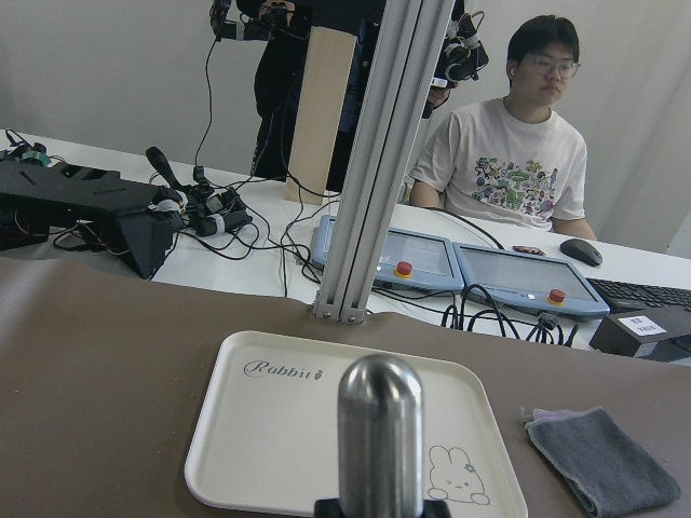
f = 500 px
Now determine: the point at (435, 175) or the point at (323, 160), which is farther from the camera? point at (435, 175)
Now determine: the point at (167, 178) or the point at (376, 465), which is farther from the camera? point at (167, 178)
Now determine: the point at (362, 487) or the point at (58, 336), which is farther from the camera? point at (58, 336)
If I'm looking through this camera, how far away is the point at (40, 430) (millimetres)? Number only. 431
